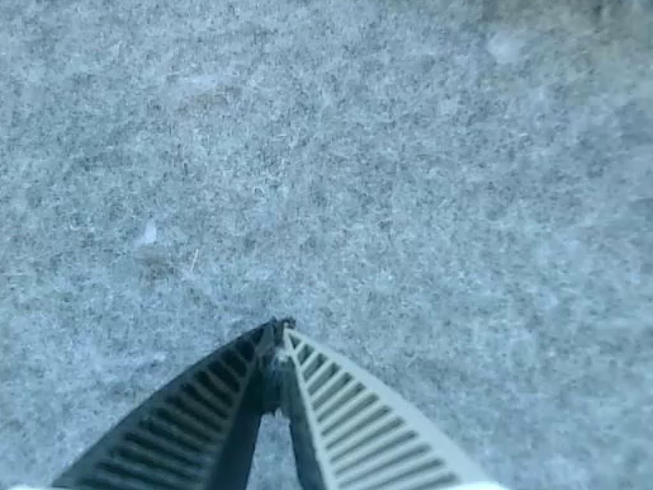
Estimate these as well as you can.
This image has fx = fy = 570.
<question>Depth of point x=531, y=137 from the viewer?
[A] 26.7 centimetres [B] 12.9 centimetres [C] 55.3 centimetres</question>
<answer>B</answer>
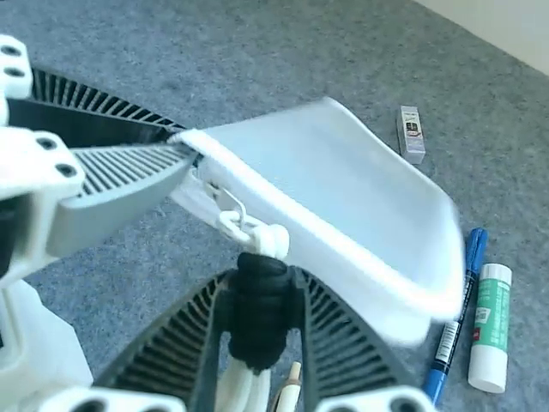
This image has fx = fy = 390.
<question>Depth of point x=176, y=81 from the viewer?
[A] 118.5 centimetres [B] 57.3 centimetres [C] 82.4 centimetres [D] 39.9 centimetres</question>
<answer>D</answer>
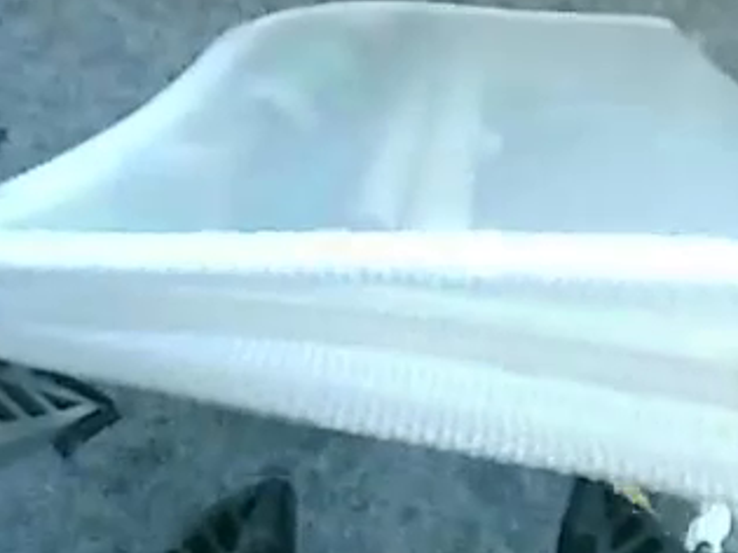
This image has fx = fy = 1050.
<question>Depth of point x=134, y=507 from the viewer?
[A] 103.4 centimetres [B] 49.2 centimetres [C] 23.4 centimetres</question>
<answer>C</answer>
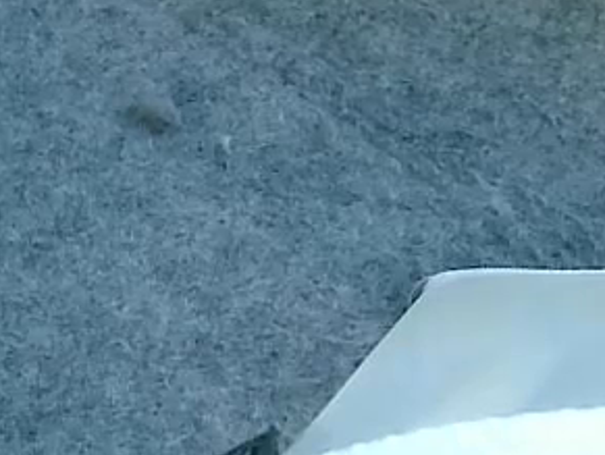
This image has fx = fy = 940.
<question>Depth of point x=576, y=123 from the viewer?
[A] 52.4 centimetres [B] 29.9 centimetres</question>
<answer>B</answer>
